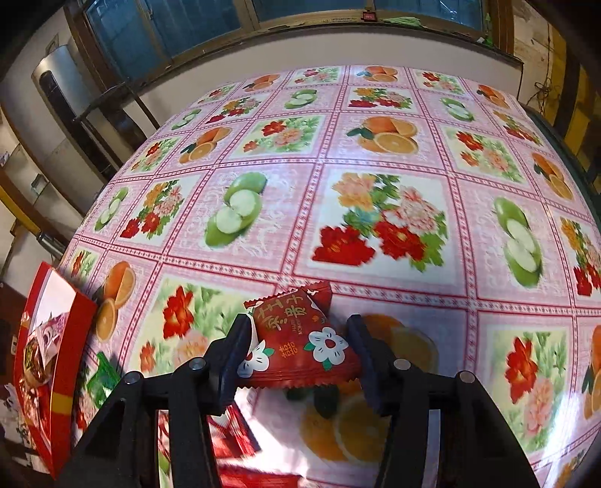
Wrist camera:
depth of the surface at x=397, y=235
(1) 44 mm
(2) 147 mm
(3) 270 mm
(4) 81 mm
(2) 147 mm
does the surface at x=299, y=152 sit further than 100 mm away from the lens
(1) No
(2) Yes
(2) Yes
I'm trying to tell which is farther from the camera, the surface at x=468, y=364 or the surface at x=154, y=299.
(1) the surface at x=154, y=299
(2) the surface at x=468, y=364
(1) the surface at x=154, y=299
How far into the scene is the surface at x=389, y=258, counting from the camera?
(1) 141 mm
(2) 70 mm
(1) 141 mm
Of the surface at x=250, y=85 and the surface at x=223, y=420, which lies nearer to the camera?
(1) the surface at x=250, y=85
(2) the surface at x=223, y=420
(2) the surface at x=223, y=420
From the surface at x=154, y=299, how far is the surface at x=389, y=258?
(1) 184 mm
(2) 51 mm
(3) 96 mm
(1) 184 mm
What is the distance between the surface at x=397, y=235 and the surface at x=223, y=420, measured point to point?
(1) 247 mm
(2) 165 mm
(2) 165 mm
